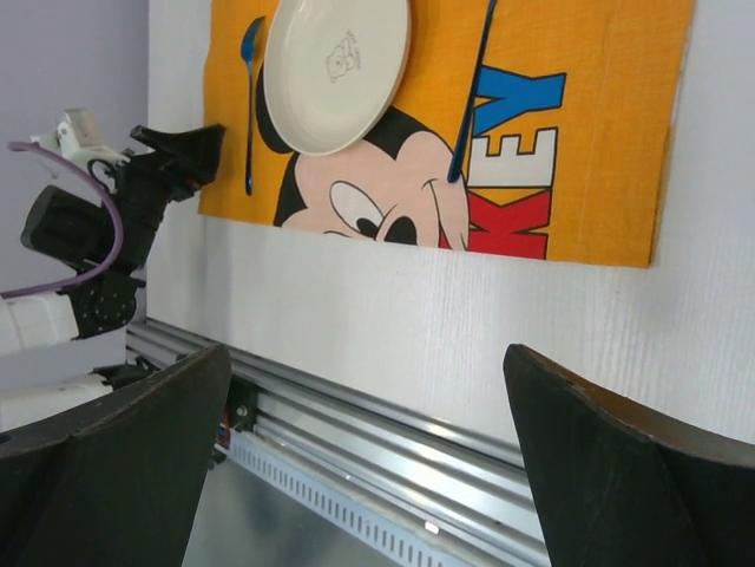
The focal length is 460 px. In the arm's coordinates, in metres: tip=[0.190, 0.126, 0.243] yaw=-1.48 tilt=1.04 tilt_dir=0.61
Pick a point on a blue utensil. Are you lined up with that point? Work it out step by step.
Blue utensil: at (460, 150)
Going straight down, the gripper lands at: (581, 311)
Error right in the image ≈ -0.096 m
Error up in the image ≈ 0.129 m
Image right, in the arm's axes = (cos(yaw), sin(yaw)) = (cos(-1.48), sin(-1.48)) = (0.091, -0.996)
Image up, in the arm's axes = (-sin(yaw), cos(yaw)) = (0.996, 0.091)
Move = error right · image right + error up · image up = -0.096 · (0.091, -0.996) + 0.129 · (0.996, 0.091) = (0.120, 0.107) m
Goal = tip + move = (0.190, 0.126) + (0.120, 0.107) = (0.310, 0.233) m
Length of the move = √(0.120² + 0.107²) = 0.161 m
Lined up (within 0.02 m)? 0.161 ≥ 0.02, so no
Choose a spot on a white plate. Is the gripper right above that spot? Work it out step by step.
White plate: at (336, 53)
Going straight down, the gripper lands at: (581, 311)
Error right in the image ≈ -0.234 m
Error up in the image ≈ 0.249 m
Image right, in the arm's axes = (cos(yaw), sin(yaw)) = (cos(-1.48), sin(-1.48)) = (0.091, -0.996)
Image up, in the arm's axes = (-sin(yaw), cos(yaw)) = (0.996, 0.091)
Move = error right · image right + error up · image up = -0.234 · (0.091, -0.996) + 0.249 · (0.996, 0.091) = (0.227, 0.256) m
Goal = tip + move = (0.190, 0.126) + (0.227, 0.256) = (0.417, 0.382) m
Length of the move = √(0.227² + 0.256²) = 0.342 m
Lined up (within 0.02 m)? 0.342 ≥ 0.02, so no
